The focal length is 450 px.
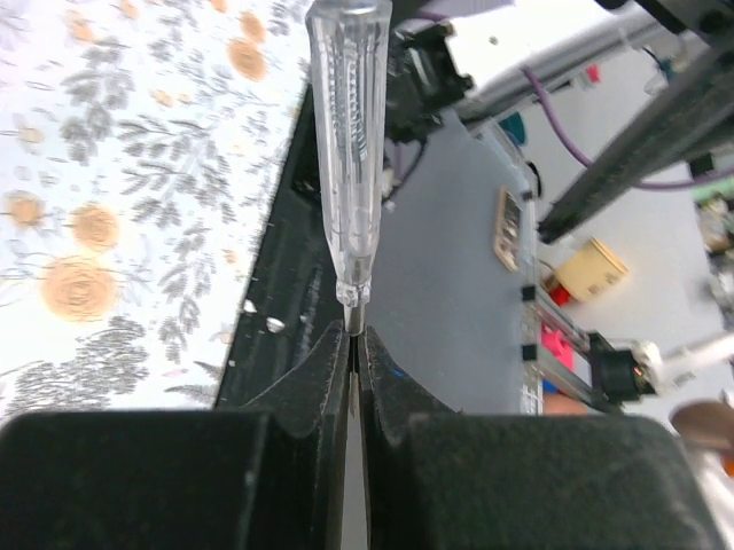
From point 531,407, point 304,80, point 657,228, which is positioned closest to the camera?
point 304,80

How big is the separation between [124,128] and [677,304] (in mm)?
2375

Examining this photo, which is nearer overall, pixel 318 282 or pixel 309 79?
pixel 318 282

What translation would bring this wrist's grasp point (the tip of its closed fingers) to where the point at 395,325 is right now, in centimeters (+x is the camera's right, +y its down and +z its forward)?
(4.2, 3.3, 34.4)

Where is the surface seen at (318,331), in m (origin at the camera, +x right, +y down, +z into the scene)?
(-0.035, 0.047, 0.403)

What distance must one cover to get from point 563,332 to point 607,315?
5.031 ft

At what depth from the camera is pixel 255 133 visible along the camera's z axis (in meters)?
0.400

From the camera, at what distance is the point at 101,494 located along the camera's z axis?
3.0 cm

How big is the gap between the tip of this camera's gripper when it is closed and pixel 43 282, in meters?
0.211

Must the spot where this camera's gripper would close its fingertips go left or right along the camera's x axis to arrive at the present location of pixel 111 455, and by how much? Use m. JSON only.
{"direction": "left", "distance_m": 0.016}

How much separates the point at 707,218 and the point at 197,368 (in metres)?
2.558

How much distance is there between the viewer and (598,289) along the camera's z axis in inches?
83.73

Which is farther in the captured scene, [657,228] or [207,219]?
[657,228]

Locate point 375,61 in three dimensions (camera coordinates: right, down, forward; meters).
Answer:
(0.003, -0.034, 0.071)

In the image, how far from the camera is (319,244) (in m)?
0.431

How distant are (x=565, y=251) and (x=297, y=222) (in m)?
2.144

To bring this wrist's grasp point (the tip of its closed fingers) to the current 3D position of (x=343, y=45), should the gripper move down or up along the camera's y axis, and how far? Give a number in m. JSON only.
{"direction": "up", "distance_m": 0.053}

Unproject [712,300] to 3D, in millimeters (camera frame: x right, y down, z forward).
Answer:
(1567, 95, 1963)

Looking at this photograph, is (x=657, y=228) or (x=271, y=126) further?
(x=657, y=228)

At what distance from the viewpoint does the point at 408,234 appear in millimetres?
551

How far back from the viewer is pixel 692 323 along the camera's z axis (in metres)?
1.979

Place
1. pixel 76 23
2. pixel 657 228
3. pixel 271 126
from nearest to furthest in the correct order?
1. pixel 76 23
2. pixel 271 126
3. pixel 657 228

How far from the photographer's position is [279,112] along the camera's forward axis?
42.7 cm

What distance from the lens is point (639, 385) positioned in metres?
0.872

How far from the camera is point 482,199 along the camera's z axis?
28.78 inches

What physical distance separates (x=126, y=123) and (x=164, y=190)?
0.052 meters

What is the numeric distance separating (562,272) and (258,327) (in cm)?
214.7
